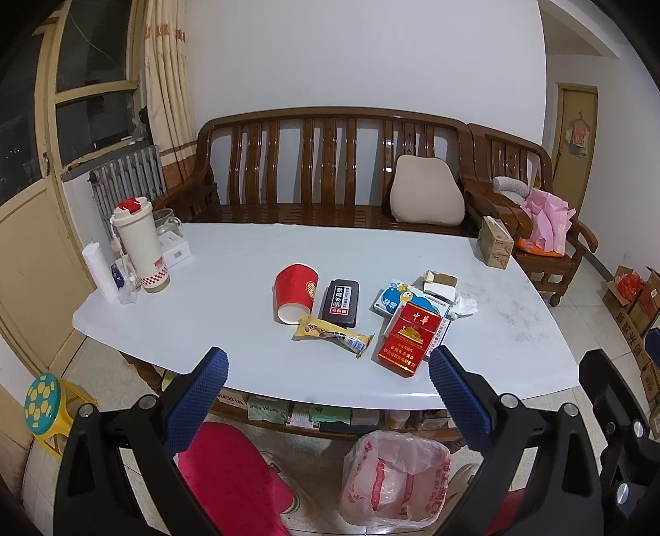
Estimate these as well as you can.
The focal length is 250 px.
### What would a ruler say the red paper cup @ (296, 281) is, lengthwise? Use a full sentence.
Lengthwise, the red paper cup @ (296, 281) comes in at around 9.8 cm.

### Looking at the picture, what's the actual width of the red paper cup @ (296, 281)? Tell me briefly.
The red paper cup @ (296, 281) has a width of 6.5 cm.

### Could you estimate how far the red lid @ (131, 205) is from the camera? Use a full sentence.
From where the picture was taken, the red lid @ (131, 205) is about 35.1 cm away.

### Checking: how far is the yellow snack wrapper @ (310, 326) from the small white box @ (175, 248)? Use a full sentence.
A string stretched from the yellow snack wrapper @ (310, 326) to the small white box @ (175, 248) would measure 40.3 cm.

